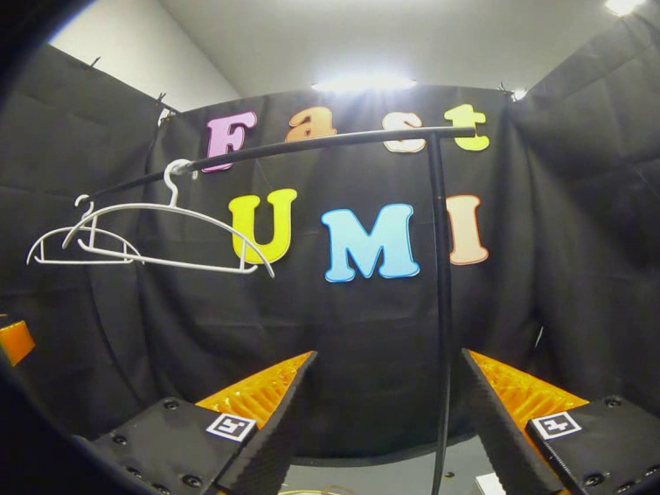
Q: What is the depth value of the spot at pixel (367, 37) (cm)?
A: 183.4
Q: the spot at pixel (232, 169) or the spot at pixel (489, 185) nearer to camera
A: spot at pixel (489, 185)
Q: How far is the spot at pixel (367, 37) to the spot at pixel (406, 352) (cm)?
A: 274.0
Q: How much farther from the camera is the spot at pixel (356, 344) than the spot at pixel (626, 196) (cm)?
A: 57.2
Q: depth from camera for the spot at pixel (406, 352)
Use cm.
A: 92.8
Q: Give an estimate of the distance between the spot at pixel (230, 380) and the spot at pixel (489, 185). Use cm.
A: 132.1
